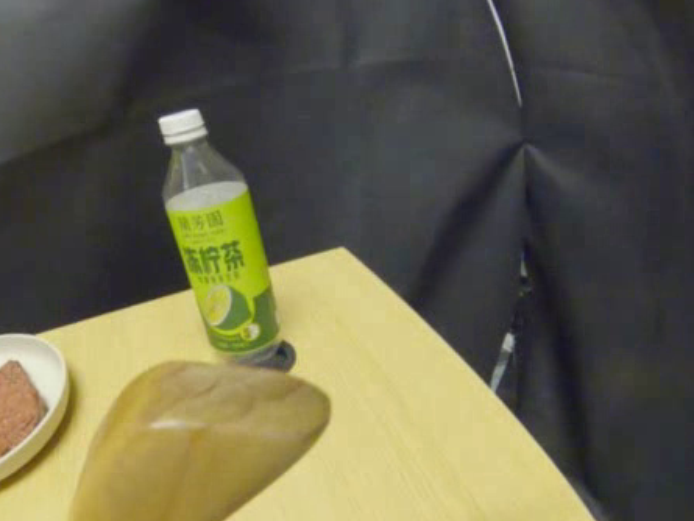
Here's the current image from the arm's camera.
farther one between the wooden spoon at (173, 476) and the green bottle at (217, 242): the green bottle
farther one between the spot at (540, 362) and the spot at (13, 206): the spot at (540, 362)
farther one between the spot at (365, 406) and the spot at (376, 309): the spot at (376, 309)
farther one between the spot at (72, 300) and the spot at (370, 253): the spot at (370, 253)
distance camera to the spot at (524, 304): 0.858m
